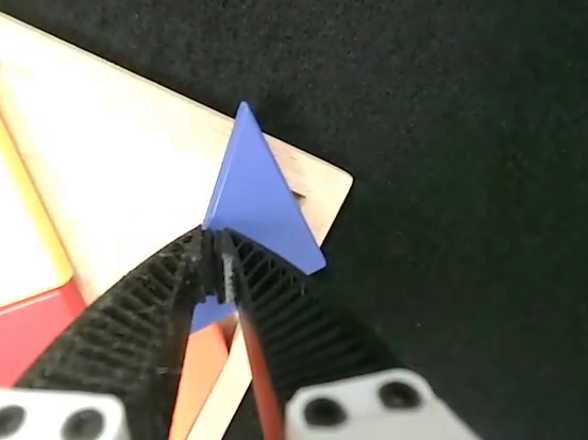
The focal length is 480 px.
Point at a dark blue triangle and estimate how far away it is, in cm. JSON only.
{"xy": [261, 201], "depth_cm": 12.9}
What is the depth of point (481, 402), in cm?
15.9
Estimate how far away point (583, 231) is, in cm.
14.8
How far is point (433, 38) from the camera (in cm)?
13.2
